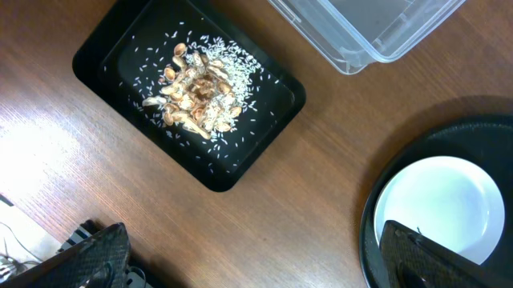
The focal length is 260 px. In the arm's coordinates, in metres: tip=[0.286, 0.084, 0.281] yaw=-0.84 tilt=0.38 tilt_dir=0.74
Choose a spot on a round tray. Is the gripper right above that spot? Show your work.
Round tray: at (474, 139)
Spot straight below the gripper: (257, 153)
Gap right in the picture ~ 0.318 m
Gap up in the picture ~ 0.024 m
Picture right, in the arm's axes = (cos(yaw), sin(yaw)) = (cos(-0.84), sin(-0.84)) = (0.667, -0.745)
Picture up, in the arm's axes = (-sin(yaw), cos(yaw)) = (0.745, 0.667)
Move = gap right * picture right + gap up * picture up = 0.318 * (0.667, -0.745) + 0.024 * (0.745, 0.667) = (0.230, -0.221) m
New position = tip + move = (0.286, 0.084) + (0.230, -0.221) = (0.516, -0.137) m
Length of the move = sqrt(0.230**2 + (-0.221)**2) = 0.319 m
Lined up (within 0.02 m)? 0.319 >= 0.02, so no
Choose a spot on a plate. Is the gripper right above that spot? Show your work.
Plate: at (441, 197)
Spot straight below the gripper: (257, 153)
Gap right in the picture ~ 0.275 m
Gap up in the picture ~ -0.063 m
Picture right, in the arm's axes = (cos(yaw), sin(yaw)) = (cos(-0.84), sin(-0.84)) = (0.667, -0.745)
Picture up, in the arm's axes = (-sin(yaw), cos(yaw)) = (0.745, 0.667)
Move = gap right * picture right + gap up * picture up = 0.275 * (0.667, -0.745) + (-0.063) * (0.745, 0.667) = (0.136, -0.247) m
New position = tip + move = (0.286, 0.084) + (0.136, -0.247) = (0.422, -0.163) m
Length of the move = sqrt(0.136**2 + (-0.247)**2) = 0.282 m
Lined up (within 0.02 m)? 0.282 >= 0.02, so no
